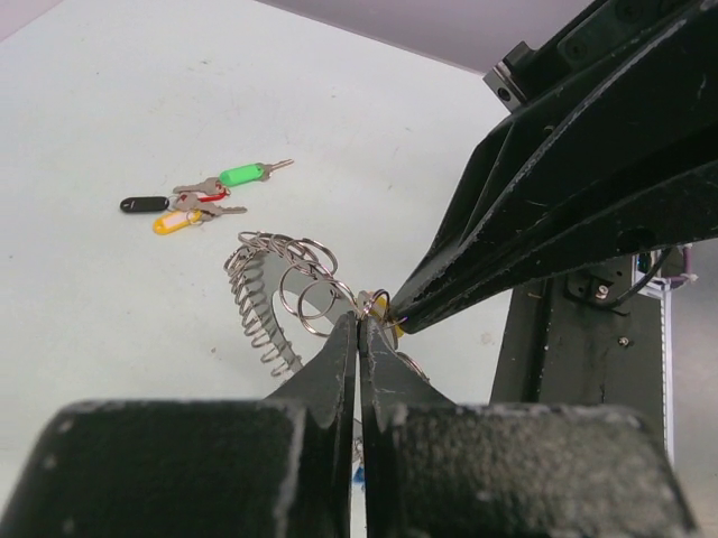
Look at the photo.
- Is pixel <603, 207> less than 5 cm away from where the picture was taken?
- No.
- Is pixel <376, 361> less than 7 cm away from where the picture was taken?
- No.
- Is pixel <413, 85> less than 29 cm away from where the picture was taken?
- No.
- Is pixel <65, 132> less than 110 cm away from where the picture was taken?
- Yes.
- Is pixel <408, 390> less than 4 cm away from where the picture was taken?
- No.
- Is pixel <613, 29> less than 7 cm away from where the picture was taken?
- No.
